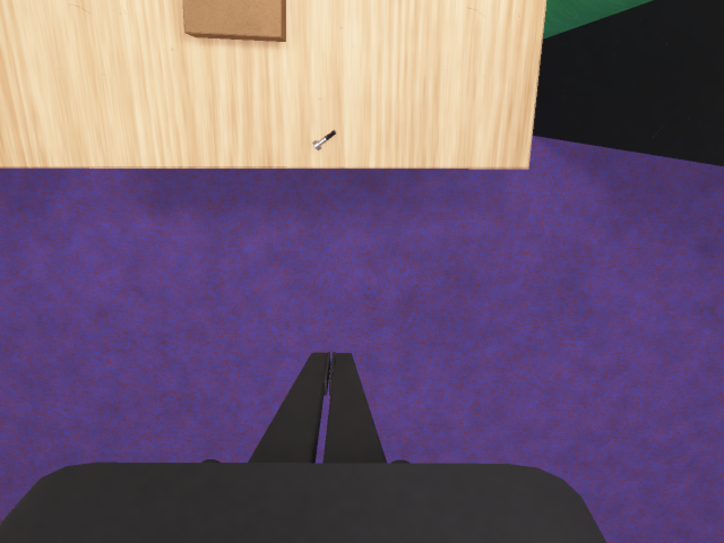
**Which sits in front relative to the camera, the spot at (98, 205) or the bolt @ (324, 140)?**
The bolt @ (324, 140)

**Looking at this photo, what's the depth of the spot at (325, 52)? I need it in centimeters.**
~41.9 centimeters

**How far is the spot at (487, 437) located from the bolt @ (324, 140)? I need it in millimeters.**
~1227 millimeters

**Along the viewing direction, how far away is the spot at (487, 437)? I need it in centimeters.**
~143.9 centimeters

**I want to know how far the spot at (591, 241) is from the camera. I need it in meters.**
~1.262 meters

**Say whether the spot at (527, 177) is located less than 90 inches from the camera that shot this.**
Yep

